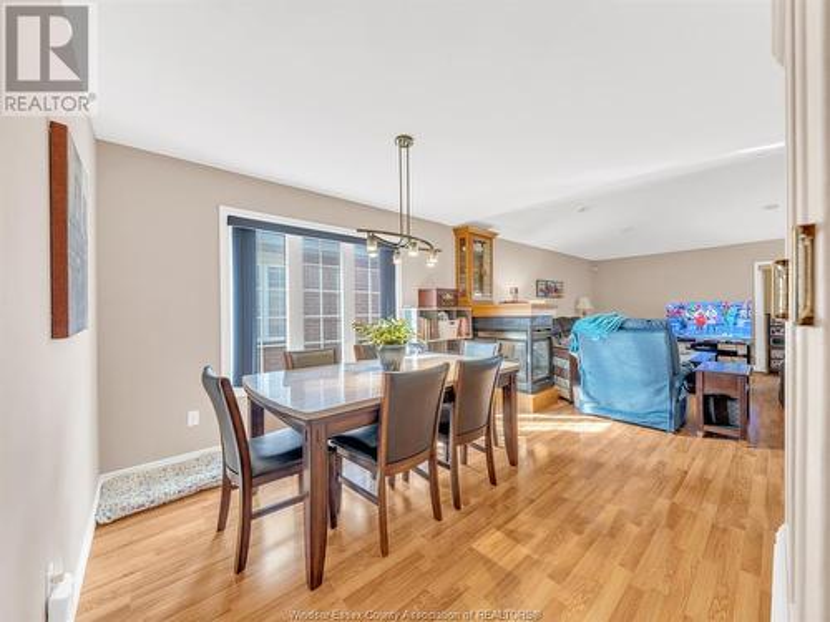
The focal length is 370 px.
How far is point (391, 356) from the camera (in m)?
2.430
